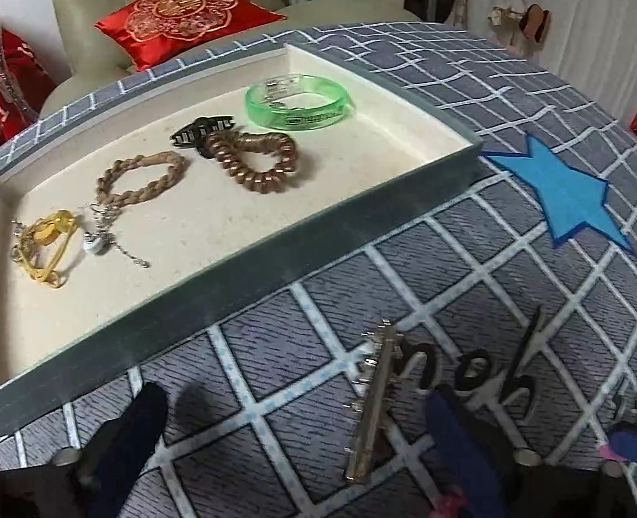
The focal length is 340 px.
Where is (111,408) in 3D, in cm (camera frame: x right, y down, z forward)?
(-8.3, 5.9, 10.9)

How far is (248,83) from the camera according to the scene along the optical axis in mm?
271

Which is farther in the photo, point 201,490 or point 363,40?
point 363,40

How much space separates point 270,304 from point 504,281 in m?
0.109

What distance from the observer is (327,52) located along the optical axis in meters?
0.334

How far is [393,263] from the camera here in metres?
0.152

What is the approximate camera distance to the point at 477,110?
0.833ft

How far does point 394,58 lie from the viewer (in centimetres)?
31.9

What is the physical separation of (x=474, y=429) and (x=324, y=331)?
69 millimetres

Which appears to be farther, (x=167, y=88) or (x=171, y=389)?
(x=167, y=88)

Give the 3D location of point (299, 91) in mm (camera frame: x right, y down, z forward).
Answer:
(-14, -138, 256)

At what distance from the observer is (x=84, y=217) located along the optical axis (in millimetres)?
173

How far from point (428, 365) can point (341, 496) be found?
0.193 ft

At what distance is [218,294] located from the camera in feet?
0.396

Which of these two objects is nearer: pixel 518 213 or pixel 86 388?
pixel 86 388

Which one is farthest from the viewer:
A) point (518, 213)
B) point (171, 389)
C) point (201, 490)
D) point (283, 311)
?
point (518, 213)

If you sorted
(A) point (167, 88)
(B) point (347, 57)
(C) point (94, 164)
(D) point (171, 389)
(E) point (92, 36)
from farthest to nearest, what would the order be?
(E) point (92, 36) → (B) point (347, 57) → (A) point (167, 88) → (C) point (94, 164) → (D) point (171, 389)

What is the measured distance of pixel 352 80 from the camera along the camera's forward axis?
8.91 inches

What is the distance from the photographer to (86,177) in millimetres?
202

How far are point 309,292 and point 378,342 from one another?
0.036 meters

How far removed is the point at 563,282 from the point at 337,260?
0.399ft

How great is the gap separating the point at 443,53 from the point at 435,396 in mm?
414

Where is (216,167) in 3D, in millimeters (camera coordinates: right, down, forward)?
(-60, -56, 193)
